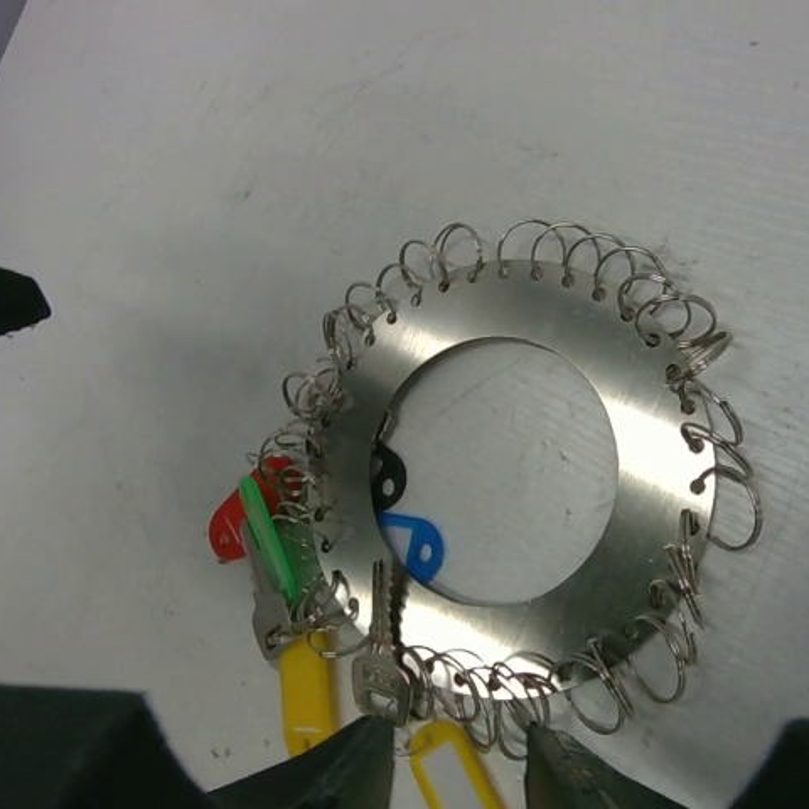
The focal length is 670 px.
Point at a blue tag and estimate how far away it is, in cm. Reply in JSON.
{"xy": [427, 540], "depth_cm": 21.7}
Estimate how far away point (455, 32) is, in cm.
24.4
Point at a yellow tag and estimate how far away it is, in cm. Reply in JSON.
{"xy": [307, 695], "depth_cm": 22.2}
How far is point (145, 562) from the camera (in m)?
0.282
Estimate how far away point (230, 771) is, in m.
0.244
